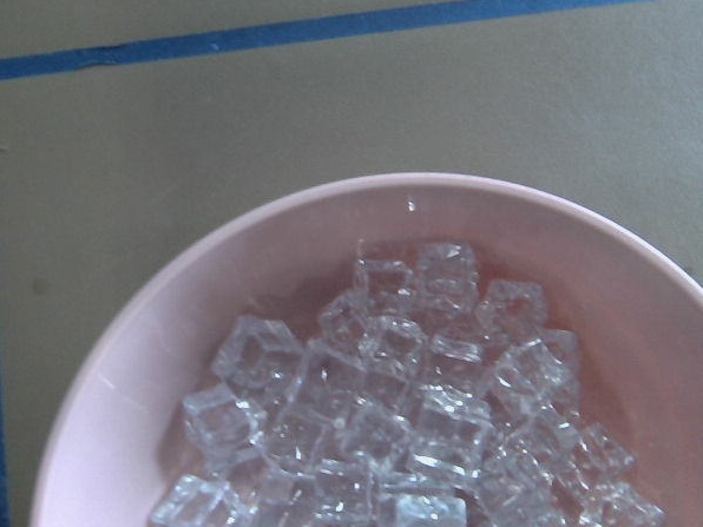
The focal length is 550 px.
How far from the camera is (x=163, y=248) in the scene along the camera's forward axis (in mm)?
246

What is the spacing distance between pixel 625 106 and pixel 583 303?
4.19 inches

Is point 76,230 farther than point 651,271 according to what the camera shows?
Yes

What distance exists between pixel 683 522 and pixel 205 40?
0.894ft

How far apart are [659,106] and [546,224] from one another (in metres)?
0.131

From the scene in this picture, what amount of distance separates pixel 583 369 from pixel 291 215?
0.431 feet

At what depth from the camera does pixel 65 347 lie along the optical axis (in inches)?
9.66

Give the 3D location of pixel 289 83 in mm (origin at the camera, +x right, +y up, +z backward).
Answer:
(-28, 82, -248)

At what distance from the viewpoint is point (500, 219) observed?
162 mm

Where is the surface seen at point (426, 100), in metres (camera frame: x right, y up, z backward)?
(0.034, 0.073, -0.246)

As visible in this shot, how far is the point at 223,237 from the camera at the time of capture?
0.471 feet

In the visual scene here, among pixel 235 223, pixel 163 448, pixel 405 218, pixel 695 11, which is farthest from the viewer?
pixel 695 11

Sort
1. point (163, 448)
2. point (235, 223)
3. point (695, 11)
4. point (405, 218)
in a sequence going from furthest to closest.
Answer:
point (695, 11) > point (163, 448) > point (405, 218) > point (235, 223)

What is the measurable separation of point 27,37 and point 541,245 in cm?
24.6

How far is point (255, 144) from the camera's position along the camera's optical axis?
0.809ft

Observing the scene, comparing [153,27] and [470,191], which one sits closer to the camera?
[470,191]

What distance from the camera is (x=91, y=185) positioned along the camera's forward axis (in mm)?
248

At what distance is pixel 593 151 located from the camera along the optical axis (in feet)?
0.796

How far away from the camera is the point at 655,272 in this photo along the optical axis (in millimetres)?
160

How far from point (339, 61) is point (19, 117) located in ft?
0.490

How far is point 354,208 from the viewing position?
0.157 metres

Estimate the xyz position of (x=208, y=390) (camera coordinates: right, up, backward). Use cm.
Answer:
(-5.2, -4.7, -19.8)

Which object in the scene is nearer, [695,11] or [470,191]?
[470,191]
